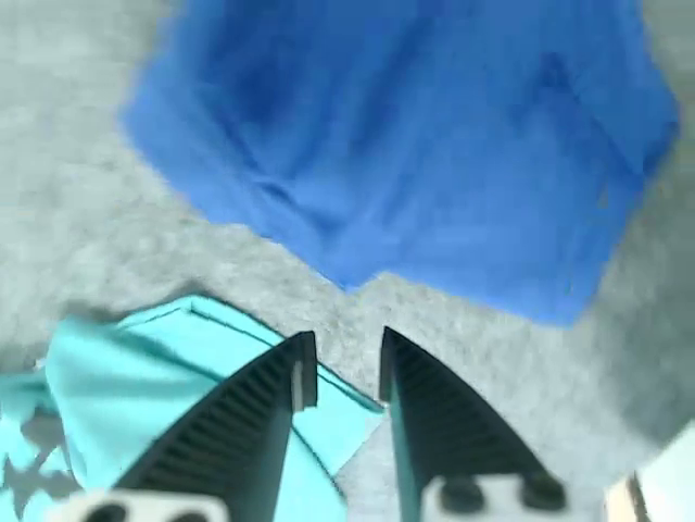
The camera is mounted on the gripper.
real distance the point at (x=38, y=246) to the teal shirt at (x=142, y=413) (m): 0.09
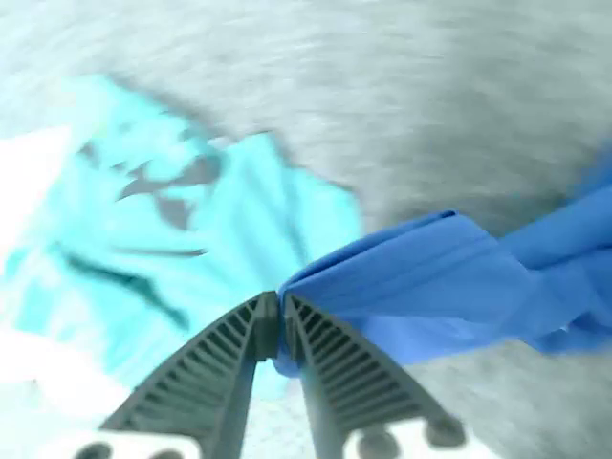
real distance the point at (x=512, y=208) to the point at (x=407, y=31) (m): 0.12
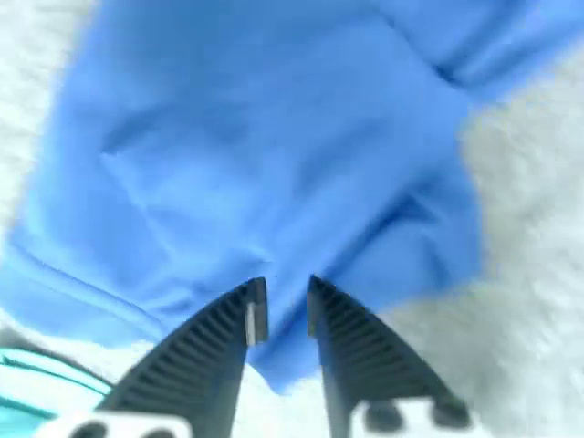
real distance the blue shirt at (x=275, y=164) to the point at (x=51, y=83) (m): 0.08
